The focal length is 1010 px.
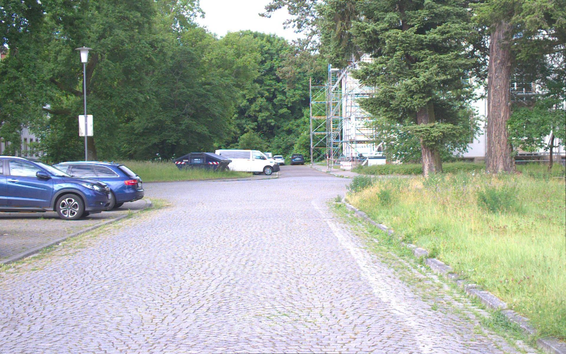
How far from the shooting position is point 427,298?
10555 mm

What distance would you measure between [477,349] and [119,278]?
553 cm

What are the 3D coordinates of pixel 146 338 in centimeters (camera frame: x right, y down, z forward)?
(-110, 134, 829)

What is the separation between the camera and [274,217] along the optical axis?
2367cm

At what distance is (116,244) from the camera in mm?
16692

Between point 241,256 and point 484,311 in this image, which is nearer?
point 484,311

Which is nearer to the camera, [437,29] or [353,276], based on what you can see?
[353,276]

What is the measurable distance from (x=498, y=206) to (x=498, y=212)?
0.72 metres

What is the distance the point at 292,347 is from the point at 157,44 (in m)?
72.7

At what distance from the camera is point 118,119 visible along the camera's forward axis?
79.2 meters

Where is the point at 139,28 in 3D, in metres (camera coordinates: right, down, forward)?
(-11.10, -11.29, 79.16)

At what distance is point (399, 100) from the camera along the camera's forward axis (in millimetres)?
37891

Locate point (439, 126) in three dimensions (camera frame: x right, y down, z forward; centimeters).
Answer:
(566, -167, 3611)

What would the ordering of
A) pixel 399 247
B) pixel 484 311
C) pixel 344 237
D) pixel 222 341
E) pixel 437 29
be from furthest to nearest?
pixel 437 29 → pixel 344 237 → pixel 399 247 → pixel 484 311 → pixel 222 341

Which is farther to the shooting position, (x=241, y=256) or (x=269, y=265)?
(x=241, y=256)

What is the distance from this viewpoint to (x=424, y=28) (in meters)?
35.3

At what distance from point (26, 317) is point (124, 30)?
6960 cm

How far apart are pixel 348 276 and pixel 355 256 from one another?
2.18 metres

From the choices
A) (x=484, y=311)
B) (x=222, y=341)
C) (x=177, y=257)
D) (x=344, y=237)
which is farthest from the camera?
(x=344, y=237)

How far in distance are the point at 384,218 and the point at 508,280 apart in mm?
11537

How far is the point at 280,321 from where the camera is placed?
909 centimetres

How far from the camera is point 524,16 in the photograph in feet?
104

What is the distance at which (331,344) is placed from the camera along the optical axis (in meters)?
7.93
